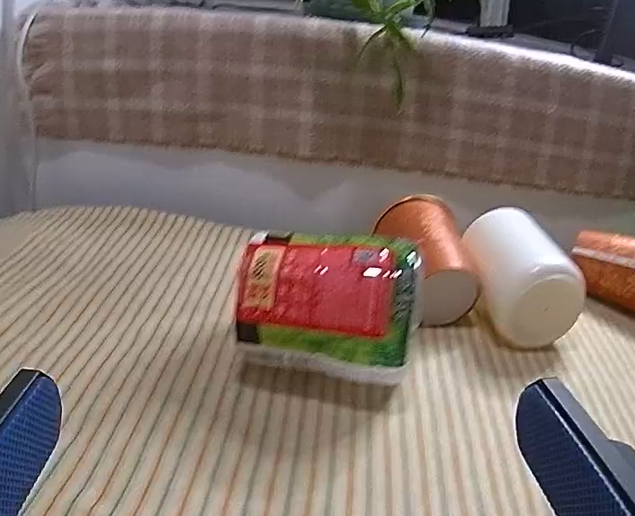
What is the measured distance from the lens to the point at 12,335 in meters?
0.311

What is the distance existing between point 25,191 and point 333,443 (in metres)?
0.459

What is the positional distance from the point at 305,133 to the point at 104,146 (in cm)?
20.8

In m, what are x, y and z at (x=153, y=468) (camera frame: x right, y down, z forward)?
(-0.077, 0.102, 0.245)

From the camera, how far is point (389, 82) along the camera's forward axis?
1.639ft

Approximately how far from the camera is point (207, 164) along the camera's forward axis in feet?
1.774

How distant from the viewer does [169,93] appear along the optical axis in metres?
0.507

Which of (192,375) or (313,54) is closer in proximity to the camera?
(192,375)

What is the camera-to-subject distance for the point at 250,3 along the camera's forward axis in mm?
1182

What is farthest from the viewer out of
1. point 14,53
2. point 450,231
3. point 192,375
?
point 14,53

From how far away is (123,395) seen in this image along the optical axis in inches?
11.22

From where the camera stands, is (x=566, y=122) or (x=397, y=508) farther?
(x=566, y=122)

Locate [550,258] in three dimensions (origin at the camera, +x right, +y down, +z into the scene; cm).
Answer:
(16.2, 0.2, 36.2)

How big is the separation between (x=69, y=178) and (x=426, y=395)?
17.07 inches

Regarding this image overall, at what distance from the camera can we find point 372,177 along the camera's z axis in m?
0.543

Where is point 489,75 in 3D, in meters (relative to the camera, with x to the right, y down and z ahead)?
(0.166, -0.172, 0.491)

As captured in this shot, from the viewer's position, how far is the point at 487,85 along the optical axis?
0.496 m

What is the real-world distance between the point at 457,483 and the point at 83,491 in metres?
0.181

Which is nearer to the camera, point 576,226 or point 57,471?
point 57,471

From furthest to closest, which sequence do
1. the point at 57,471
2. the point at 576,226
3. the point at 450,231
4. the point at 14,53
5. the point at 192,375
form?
the point at 576,226, the point at 14,53, the point at 450,231, the point at 192,375, the point at 57,471

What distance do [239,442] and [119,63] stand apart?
39.3 centimetres

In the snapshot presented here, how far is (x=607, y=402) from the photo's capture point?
1.065ft

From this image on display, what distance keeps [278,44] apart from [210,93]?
8.1 centimetres
